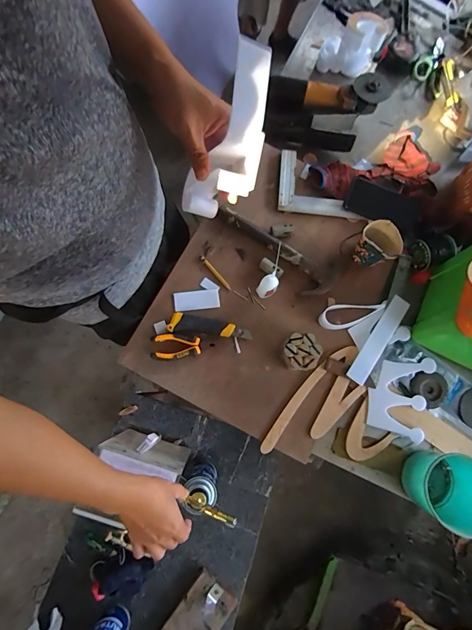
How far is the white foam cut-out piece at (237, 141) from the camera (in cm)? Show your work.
Edge pixels: (270, 49), (205, 218)
Physical span across the line of sight ≈ 21.1 cm
Apparent span = √((270 - 205)² + (218 - 49)²) = 181 px
Focal length ≈ 330 px
Depth = focal length · physical span / apparent span = 330 · 21.1 / 181 = 38.5 cm
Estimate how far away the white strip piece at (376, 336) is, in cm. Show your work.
Edge pixels: (402, 299), (353, 381)
Physical span across the line of sight ≈ 19.9 cm
Apparent span = √((402 - 353)² + (381 - 299)²) = 96 px
Depth = focal length · physical span / apparent span = 330 · 19.9 / 96 = 68.4 cm
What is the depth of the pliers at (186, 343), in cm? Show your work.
Edge pixels: (153, 340), (200, 345)
Physical span across the line of sight ≈ 9.3 cm
Apparent span = √((200 - 153)² + (345 - 340)²) = 47 px
Depth = focal length · physical span / apparent span = 330 · 9.3 / 47 = 65.3 cm
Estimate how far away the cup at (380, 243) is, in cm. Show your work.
Edge pixels: (354, 249), (403, 249)
Physical span across the line of sight ≈ 10.2 cm
Apparent span = 403 - 354 = 49 px
Depth = focal length · physical span / apparent span = 330 · 10.2 / 49 = 68.7 cm
